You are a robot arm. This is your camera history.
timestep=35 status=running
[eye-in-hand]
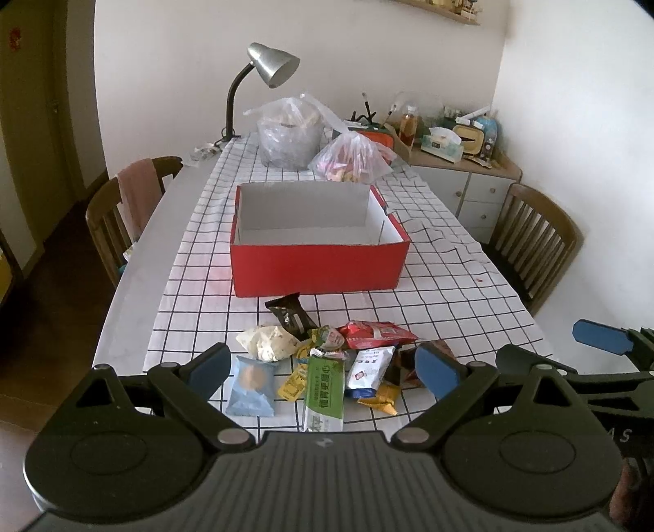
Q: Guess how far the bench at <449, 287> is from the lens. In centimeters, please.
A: 56.2
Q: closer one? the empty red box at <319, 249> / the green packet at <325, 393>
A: green packet
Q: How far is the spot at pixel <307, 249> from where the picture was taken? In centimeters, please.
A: 44.1
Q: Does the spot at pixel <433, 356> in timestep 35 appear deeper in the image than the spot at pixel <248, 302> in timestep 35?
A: no
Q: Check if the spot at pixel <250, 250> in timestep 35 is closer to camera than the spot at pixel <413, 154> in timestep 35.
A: yes
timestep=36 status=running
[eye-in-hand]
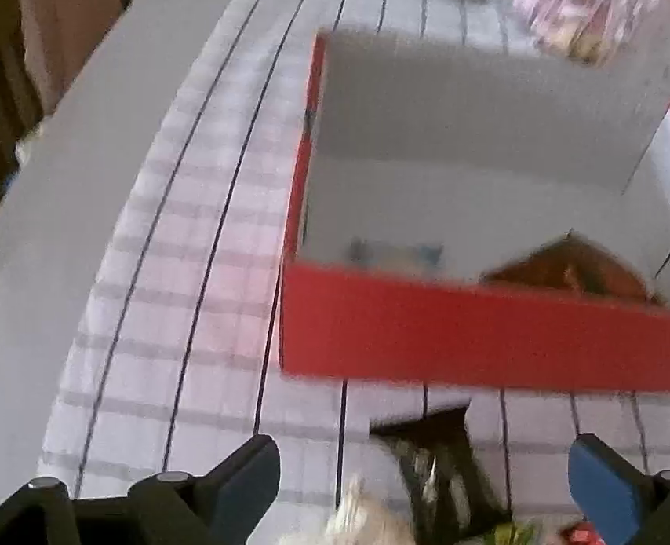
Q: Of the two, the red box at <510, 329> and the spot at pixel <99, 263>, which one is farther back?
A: spot at pixel <99, 263>
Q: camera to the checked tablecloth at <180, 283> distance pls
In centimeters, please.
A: 37.3
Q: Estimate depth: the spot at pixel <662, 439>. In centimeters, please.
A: 32.6
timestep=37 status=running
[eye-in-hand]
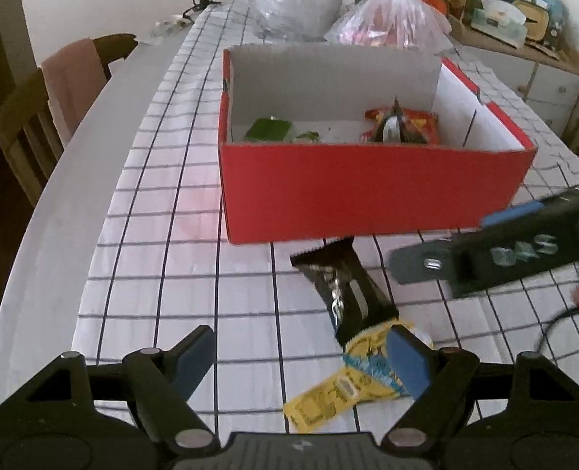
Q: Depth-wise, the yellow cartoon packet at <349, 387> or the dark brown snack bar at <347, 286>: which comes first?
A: yellow cartoon packet
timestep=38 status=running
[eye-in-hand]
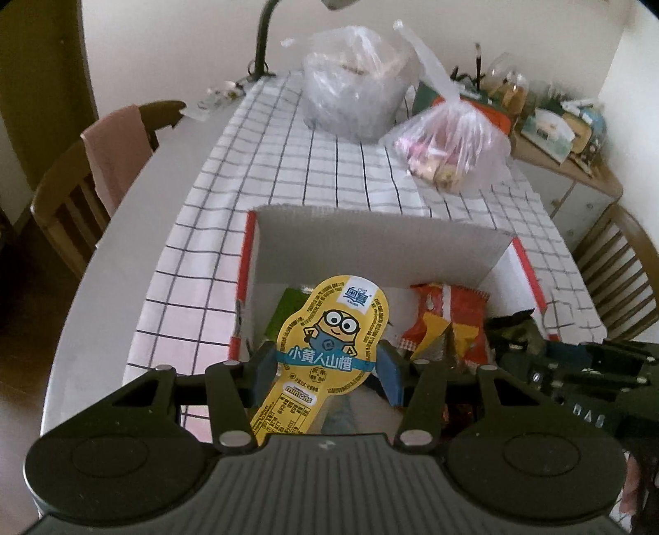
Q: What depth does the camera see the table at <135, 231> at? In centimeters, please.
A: 36.4
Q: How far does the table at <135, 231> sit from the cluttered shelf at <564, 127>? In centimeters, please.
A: 105.8
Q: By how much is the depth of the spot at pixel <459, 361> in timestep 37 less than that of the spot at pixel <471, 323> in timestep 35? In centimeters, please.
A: 40.7
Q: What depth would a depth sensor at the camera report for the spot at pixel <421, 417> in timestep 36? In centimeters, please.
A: 29.5
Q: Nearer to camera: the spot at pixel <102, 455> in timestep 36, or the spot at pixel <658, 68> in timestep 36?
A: spot at pixel <102, 455> in timestep 36
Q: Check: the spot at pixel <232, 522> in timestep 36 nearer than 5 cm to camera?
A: no
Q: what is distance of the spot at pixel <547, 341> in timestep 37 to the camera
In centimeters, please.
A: 25.7
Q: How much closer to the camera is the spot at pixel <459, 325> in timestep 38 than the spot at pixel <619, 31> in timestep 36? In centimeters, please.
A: 28.4
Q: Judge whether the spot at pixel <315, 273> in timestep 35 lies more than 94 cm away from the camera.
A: no
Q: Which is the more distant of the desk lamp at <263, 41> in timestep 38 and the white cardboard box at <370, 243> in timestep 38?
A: desk lamp
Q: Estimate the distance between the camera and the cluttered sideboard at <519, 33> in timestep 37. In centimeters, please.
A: 78.4
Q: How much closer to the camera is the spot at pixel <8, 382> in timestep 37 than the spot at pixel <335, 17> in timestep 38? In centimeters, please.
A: 41.1
